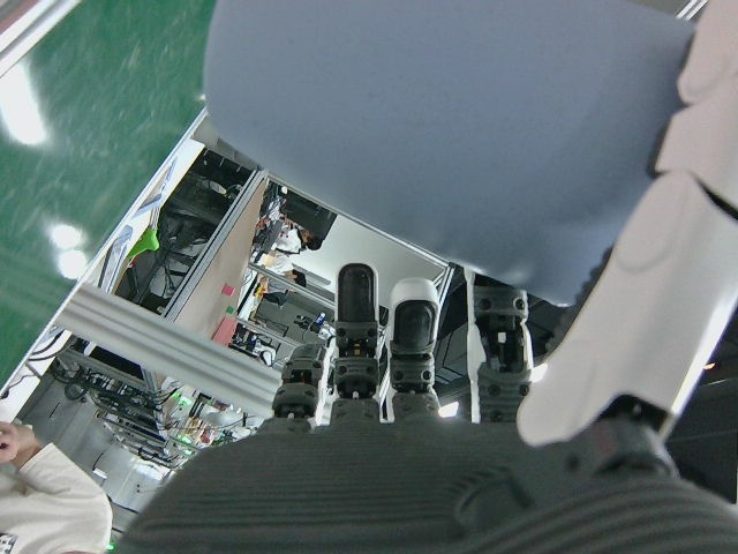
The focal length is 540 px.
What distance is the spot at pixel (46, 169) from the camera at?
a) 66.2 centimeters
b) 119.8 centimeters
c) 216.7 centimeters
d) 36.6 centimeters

d

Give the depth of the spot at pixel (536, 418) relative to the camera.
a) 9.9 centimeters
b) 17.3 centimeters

a

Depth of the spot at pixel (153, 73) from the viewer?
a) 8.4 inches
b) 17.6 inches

b

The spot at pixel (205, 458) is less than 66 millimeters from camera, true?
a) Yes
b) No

b

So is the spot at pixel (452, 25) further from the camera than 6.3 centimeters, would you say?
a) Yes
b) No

a

